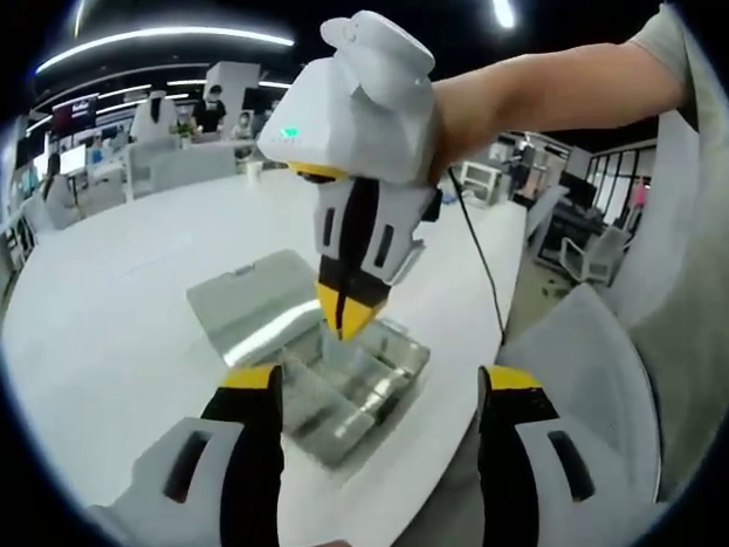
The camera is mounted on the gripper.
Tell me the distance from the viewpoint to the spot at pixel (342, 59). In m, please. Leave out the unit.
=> 0.065
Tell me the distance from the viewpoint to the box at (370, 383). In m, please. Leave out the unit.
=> 0.259
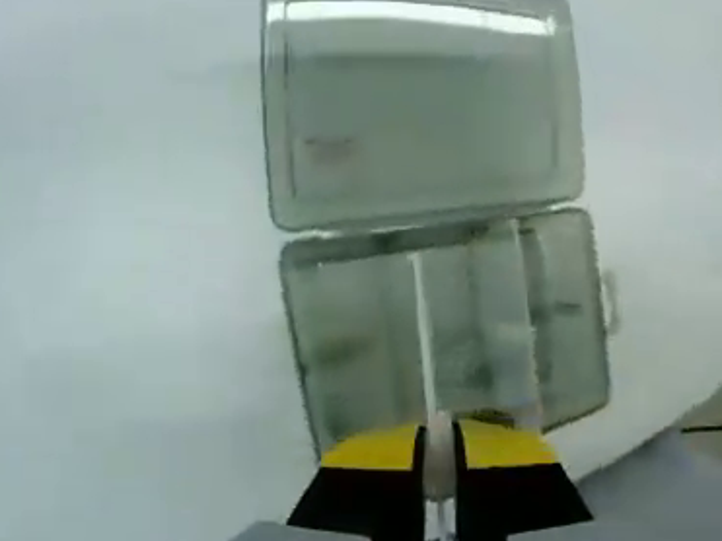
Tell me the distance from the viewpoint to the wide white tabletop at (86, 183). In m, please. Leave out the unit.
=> 0.197
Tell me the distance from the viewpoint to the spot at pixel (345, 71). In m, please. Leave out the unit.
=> 0.171
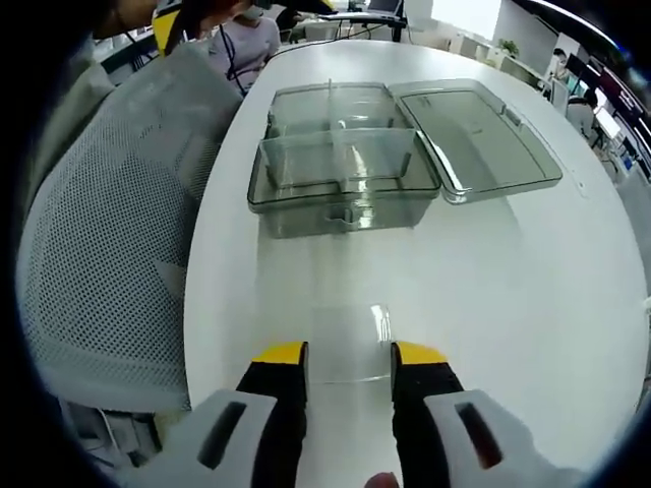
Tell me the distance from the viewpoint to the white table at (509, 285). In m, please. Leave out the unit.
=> 0.135
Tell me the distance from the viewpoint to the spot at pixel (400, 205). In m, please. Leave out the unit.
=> 0.126
